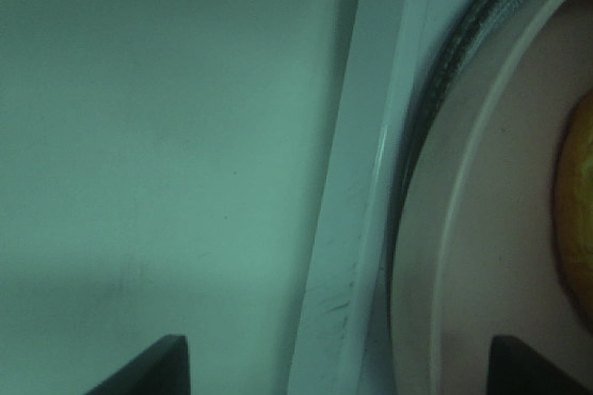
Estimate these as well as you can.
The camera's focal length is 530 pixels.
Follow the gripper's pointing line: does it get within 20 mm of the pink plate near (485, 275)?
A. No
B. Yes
A
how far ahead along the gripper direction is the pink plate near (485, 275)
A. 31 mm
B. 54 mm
B
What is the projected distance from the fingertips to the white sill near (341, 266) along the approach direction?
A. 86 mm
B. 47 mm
B
